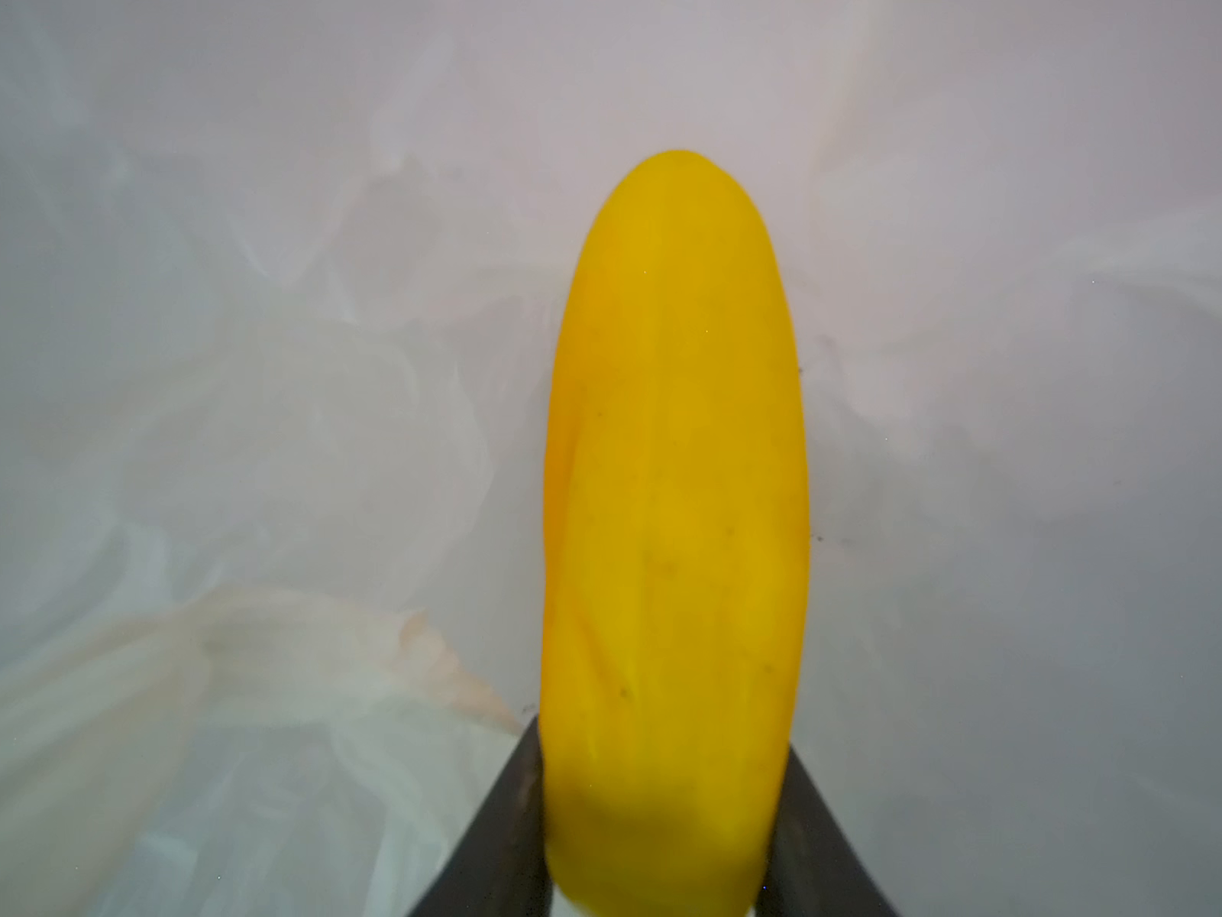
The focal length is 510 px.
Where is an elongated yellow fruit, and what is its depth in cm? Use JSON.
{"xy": [676, 529], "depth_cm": 7.3}
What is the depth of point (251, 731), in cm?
21.7
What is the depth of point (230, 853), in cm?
19.8
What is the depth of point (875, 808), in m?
0.179
